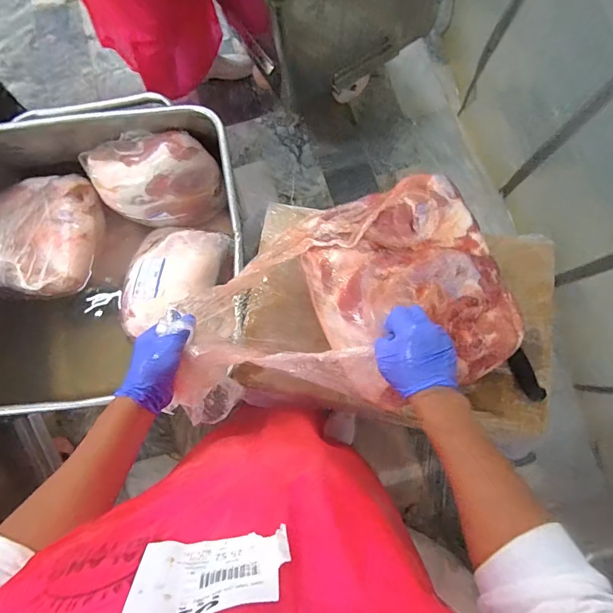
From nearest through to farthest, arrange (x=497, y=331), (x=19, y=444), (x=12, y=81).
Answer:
1. (x=497, y=331)
2. (x=19, y=444)
3. (x=12, y=81)

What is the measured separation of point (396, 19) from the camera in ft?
4.31

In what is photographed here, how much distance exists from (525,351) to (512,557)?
1.526 feet

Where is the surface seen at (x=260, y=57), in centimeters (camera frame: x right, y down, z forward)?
(-15.2, -82.3, 131.6)

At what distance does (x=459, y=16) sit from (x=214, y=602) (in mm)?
2336

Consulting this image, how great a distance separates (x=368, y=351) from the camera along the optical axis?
576 mm

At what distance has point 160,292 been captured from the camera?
3.187 ft

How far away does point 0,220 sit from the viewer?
102.2cm

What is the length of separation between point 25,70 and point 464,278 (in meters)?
2.00

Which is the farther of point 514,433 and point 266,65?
point 266,65

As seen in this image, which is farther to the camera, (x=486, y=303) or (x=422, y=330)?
(x=486, y=303)

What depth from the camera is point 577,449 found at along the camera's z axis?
1430 mm

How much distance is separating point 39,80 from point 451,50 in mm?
1872

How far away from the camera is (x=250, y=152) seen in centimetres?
161.4

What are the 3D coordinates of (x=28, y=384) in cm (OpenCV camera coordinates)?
(-77.0, 21.5, 110.9)

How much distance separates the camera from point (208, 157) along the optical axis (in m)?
1.02

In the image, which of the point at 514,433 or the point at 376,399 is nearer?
the point at 376,399

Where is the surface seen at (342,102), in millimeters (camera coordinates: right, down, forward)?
(135, -764, 1492)

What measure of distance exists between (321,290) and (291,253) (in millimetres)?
81

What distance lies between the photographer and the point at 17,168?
102.6 centimetres

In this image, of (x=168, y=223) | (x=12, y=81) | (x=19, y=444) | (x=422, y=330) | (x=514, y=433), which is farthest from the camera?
(x=12, y=81)

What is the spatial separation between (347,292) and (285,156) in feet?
3.85

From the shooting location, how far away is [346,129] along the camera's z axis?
157.4 cm
